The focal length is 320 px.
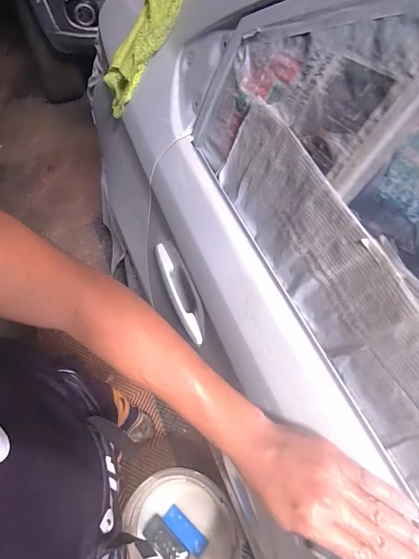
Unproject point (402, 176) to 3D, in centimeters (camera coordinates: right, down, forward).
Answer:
(16.1, -8.9, 30.4)

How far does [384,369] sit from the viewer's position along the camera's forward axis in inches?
13.37

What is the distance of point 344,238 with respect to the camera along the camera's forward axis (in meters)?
0.347

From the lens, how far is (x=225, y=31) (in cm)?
49.1

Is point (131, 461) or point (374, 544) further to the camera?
point (131, 461)

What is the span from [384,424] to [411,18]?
1.185ft

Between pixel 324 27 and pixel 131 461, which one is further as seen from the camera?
pixel 131 461

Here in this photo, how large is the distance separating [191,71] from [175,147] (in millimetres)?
134

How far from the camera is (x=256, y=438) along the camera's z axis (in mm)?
347

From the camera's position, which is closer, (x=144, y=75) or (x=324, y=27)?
(x=324, y=27)

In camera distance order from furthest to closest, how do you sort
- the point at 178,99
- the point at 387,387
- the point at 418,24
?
the point at 178,99, the point at 387,387, the point at 418,24

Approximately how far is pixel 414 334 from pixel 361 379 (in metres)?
0.079

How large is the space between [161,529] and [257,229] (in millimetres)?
1030

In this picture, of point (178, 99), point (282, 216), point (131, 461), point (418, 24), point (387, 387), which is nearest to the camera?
point (418, 24)

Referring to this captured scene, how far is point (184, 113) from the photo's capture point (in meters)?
0.576

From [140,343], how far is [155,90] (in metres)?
0.544

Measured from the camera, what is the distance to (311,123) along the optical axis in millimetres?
369

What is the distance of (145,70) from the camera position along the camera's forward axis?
25.56 inches

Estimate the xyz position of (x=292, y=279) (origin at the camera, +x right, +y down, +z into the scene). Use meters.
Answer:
(0.095, -0.001, 0.413)

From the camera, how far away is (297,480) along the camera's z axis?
1.056 feet

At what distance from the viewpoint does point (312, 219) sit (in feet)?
1.238

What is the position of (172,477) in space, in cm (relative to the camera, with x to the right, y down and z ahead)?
(-13.2, 64.6, 107.6)

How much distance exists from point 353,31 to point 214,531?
1.230m
